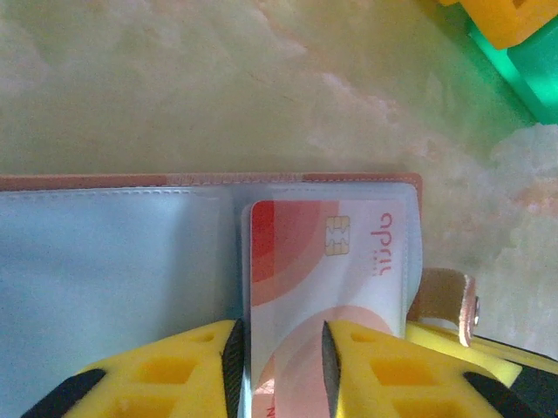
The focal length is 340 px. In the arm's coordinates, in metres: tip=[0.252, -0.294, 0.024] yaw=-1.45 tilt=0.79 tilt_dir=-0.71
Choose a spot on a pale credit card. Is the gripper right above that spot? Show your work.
Pale credit card: pixel (349, 262)
Where the gripper would land: (282, 315)
Offset right in the picture ≈ 0.020 m
Offset up in the picture ≈ 0.014 m
Picture right, in the arm's axes = (cos(yaw), sin(yaw)) = (cos(-1.45), sin(-1.45)) = (0.121, -0.993)
Picture up, in the arm's axes = (-sin(yaw), cos(yaw)) = (0.993, 0.121)
Move = offset right * picture right + offset up * picture up = 0.020 * (0.121, -0.993) + 0.014 * (0.993, 0.121) = (0.016, -0.018) m
Target = tip + move = (0.252, -0.294) + (0.016, -0.018) = (0.268, -0.312) m
Length of the move = sqrt(0.016^2 + (-0.018)^2) = 0.024 m
Lined up (within 0.02 m)? 0.024 >= 0.02, so no
